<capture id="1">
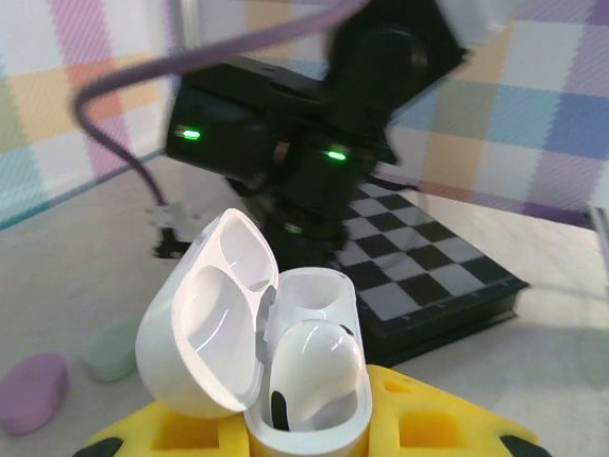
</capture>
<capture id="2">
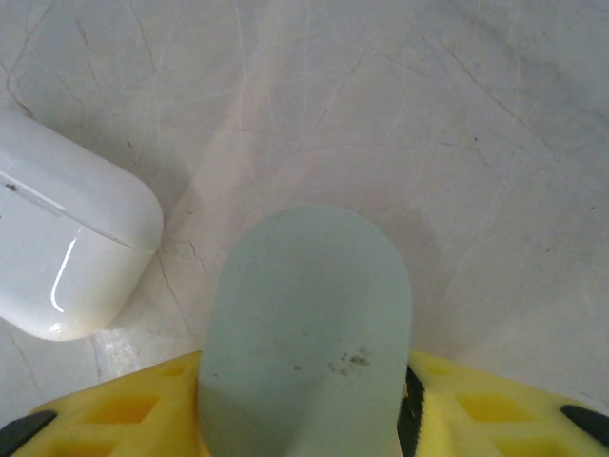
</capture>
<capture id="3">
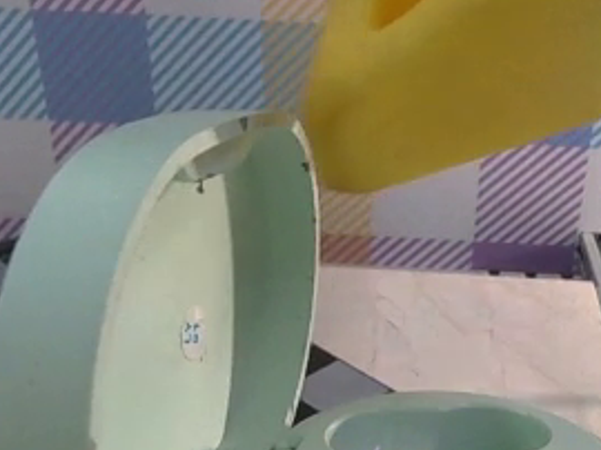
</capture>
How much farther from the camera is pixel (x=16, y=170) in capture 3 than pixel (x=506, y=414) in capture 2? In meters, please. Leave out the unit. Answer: 0.705
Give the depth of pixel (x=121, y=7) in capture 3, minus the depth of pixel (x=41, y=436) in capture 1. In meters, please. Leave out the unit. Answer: 0.407
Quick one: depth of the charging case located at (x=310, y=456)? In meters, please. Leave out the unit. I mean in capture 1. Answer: 0.059
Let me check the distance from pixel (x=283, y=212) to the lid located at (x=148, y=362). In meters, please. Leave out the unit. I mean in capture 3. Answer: 0.028
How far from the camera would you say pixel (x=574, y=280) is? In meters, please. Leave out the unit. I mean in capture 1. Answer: 0.479
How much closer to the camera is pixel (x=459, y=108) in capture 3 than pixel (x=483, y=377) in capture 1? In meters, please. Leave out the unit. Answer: 0.272
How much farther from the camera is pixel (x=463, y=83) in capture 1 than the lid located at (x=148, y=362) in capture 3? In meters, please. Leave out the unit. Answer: 0.564
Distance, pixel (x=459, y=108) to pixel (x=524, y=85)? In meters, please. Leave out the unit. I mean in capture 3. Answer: 0.007
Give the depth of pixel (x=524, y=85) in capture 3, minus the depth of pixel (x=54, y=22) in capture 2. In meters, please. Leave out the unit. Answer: -0.029
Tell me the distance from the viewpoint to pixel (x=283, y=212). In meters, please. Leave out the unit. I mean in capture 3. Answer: 0.102
